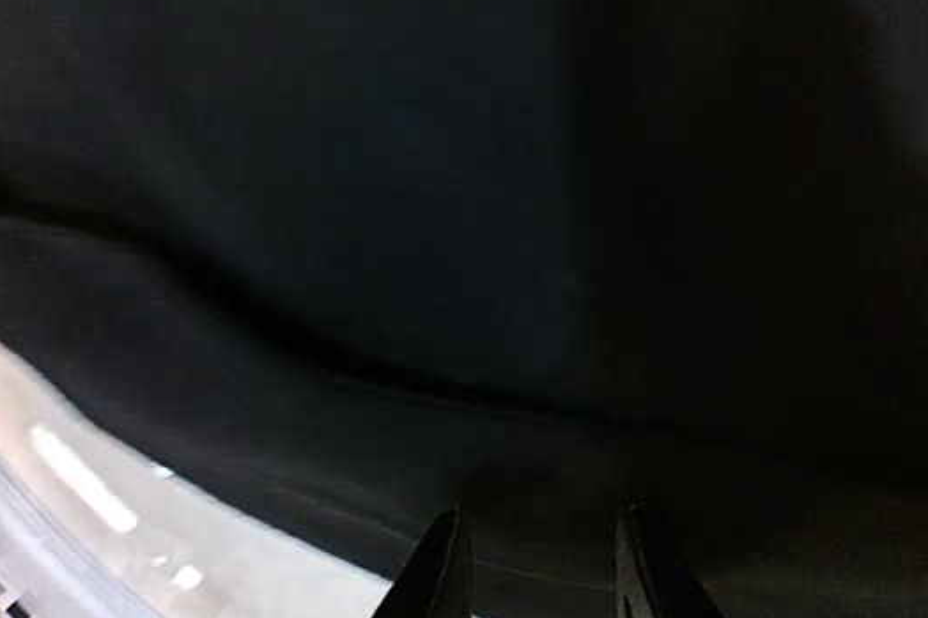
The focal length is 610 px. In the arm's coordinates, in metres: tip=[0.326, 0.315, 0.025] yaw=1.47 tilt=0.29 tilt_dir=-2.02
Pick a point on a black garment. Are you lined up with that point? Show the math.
Black garment: at (535, 165)
Where the gripper would land: (556, 498)
Offset right in the image ≈ -0.003 m
Offset up in the image ≈ 0.060 m
Image right, in the arm's axes = (cos(yaw), sin(yaw)) = (cos(1.47), sin(1.47)) = (0.101, 0.995)
Image up, in the arm's axes = (-sin(yaw), cos(yaw)) = (-0.995, 0.101)
Move = offset right · image right + offset up · image up = -0.003 · (0.101, 0.995) + 0.060 · (-0.995, 0.101) = (-0.060, 0.003) m
Target = tip + move = (0.326, 0.315) + (-0.060, 0.003) = (0.266, 0.318) m
Distance to move = √((-0.060)² + 0.003²) = 0.060 m
Lined up (within 0.02 m)? 0.060 ≥ 0.02, so no
